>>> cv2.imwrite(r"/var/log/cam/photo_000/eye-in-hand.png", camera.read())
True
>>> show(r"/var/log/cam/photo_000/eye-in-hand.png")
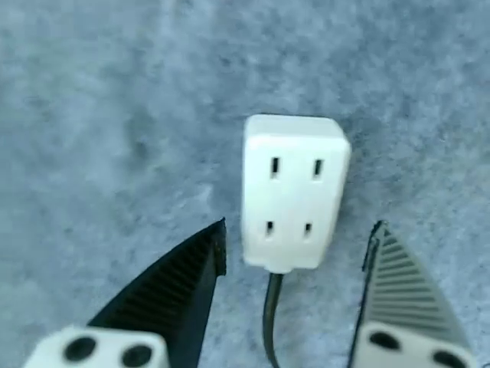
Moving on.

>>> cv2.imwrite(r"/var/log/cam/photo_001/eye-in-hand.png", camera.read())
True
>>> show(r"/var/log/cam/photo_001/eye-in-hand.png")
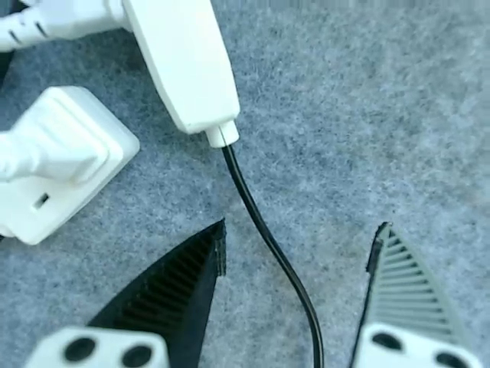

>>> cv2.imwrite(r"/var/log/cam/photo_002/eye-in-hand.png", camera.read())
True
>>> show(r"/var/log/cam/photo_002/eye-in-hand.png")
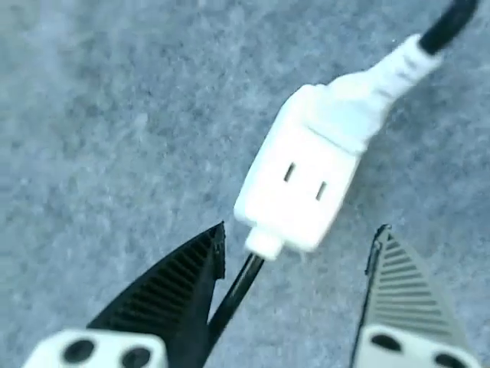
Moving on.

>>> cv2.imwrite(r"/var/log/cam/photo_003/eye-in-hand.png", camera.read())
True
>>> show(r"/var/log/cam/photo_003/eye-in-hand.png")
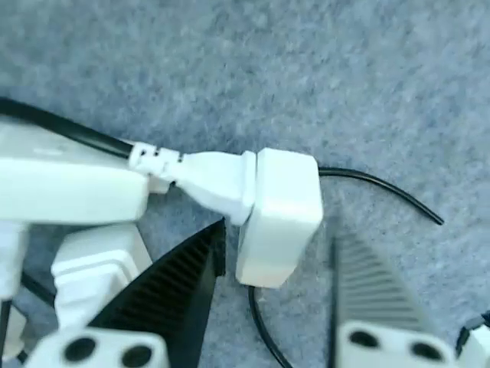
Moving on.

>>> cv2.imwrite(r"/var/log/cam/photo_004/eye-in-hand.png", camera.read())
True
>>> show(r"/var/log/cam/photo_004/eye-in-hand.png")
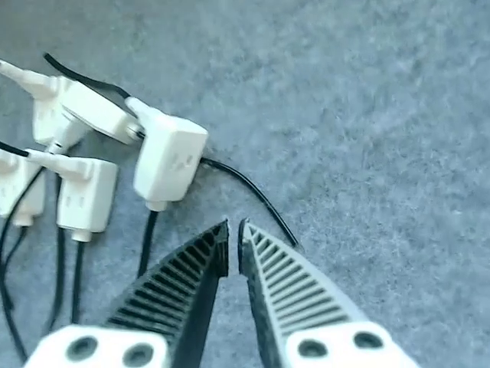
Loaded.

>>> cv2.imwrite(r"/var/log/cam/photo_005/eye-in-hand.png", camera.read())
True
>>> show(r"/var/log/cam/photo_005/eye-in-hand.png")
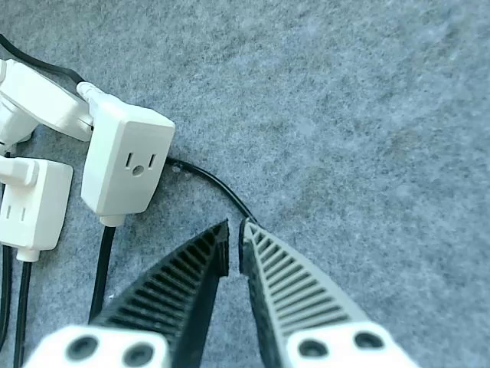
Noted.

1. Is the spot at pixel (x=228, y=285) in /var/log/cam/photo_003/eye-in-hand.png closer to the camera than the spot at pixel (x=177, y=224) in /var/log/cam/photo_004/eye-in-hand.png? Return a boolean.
true
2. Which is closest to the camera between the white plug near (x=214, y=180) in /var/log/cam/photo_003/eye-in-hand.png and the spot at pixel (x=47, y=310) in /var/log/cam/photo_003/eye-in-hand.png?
white plug near (x=214, y=180) in /var/log/cam/photo_003/eye-in-hand.png
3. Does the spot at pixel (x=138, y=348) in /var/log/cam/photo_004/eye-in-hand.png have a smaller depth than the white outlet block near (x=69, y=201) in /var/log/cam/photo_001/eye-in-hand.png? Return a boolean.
true
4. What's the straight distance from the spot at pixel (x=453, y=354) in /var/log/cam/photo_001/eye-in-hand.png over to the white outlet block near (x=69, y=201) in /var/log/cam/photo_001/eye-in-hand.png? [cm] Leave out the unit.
11
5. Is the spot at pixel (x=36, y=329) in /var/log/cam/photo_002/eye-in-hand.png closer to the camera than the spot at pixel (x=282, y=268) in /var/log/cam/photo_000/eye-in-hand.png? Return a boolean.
false
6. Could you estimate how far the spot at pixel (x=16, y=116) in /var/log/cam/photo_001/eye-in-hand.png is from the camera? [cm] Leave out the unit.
12
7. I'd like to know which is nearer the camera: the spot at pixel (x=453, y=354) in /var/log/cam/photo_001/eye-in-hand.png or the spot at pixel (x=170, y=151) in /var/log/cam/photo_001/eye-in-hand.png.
spot at pixel (x=453, y=354) in /var/log/cam/photo_001/eye-in-hand.png
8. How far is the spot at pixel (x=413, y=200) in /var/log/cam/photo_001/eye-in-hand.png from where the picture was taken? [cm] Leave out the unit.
13
